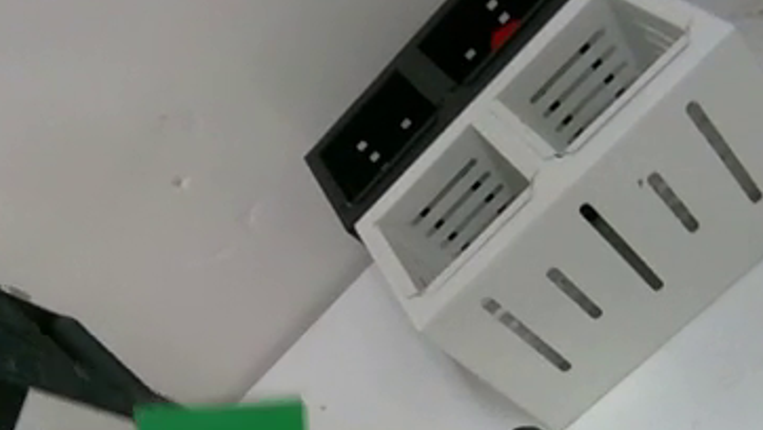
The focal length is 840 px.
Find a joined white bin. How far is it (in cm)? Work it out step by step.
Pixel: (627, 171)
Edge pixels: (448, 351), (747, 52)
Size in the image = √((747 − 448)² + (351 − 52)²) = 423 px
Actual size ≈ 18.5 cm
Depth = focal length × actual size / size in the image = 840 × 18.5 / 423 = 36.7 cm
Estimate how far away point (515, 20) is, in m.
0.531
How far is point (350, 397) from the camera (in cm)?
62.4
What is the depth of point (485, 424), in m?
0.514
